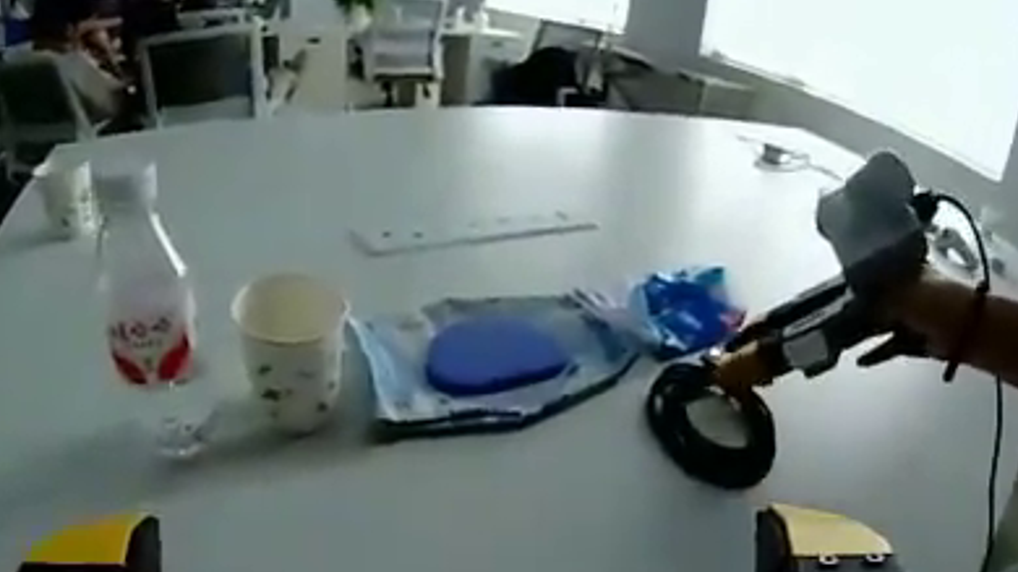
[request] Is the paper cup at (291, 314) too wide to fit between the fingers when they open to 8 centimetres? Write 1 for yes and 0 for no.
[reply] 0
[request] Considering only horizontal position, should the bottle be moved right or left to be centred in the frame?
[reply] Right.
